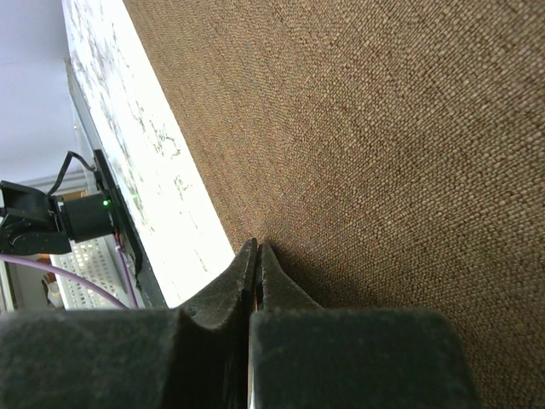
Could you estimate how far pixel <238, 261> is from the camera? About 12 cm.
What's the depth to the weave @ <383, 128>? About 9 cm.
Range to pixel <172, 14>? About 17 cm.
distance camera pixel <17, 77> About 55 cm.
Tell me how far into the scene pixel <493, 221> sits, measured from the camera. About 7 cm.
